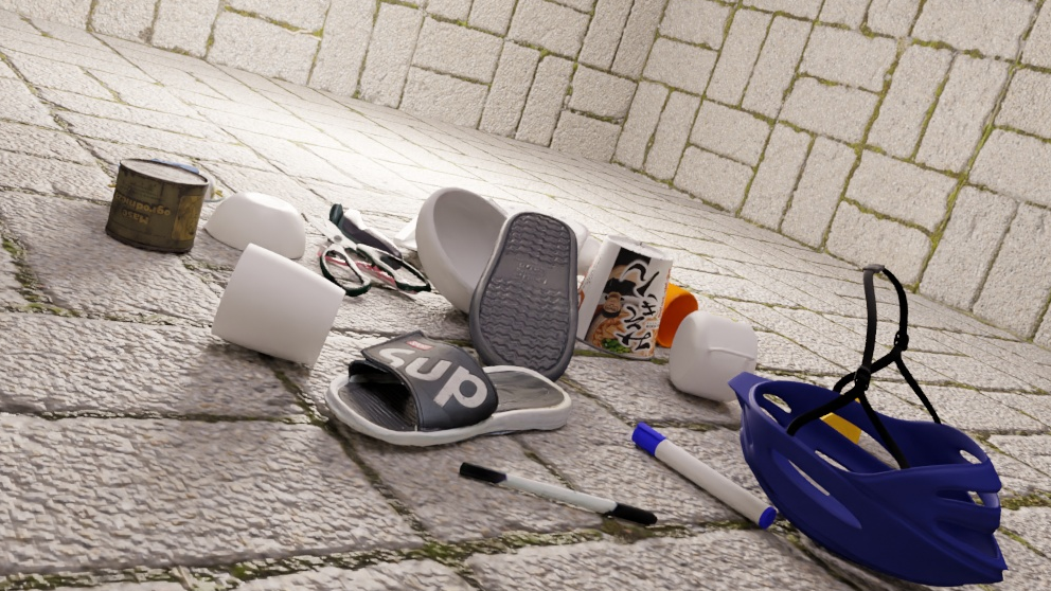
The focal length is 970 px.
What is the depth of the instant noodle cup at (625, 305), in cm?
118.7
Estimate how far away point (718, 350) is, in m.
1.037
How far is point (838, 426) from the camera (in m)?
1.083
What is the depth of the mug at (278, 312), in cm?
81.9
